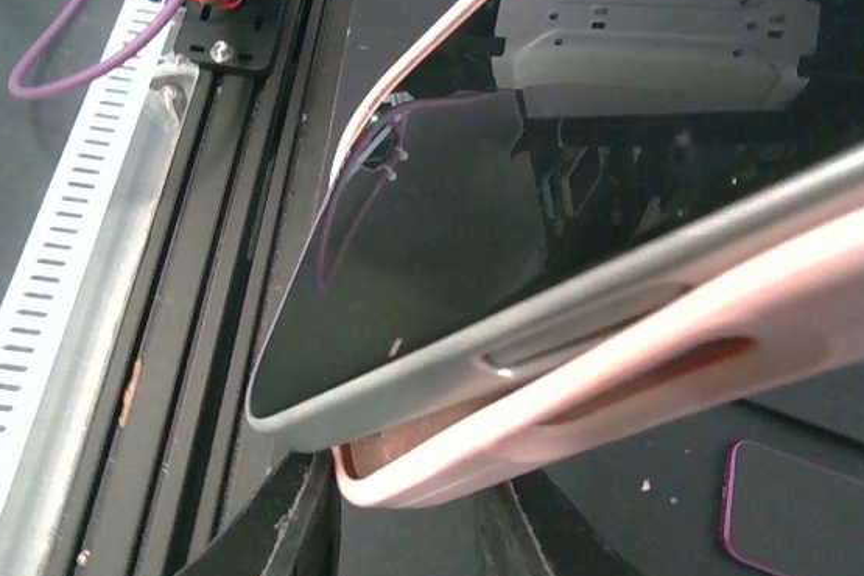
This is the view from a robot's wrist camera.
[INFO] gap fingertips the phone at pixel (805, 523): 38.0 centimetres.
